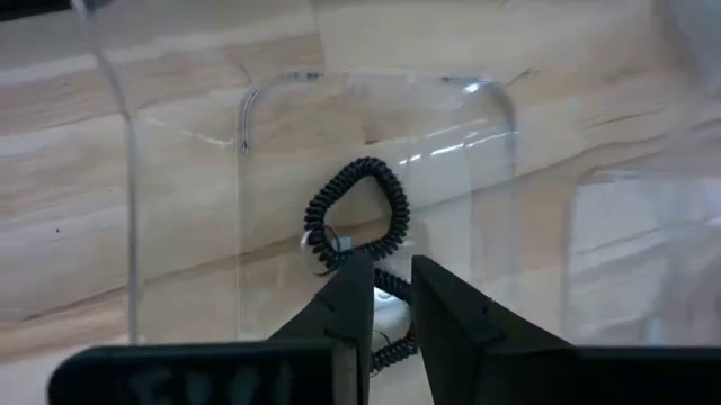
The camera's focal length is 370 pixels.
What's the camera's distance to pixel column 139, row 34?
approx. 17.8 centimetres
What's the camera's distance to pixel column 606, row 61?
approx. 20.3 centimetres
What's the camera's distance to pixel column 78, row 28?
approx. 17.5 centimetres
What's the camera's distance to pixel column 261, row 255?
approx. 18.5 centimetres
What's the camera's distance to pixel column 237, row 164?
approx. 18.3 centimetres
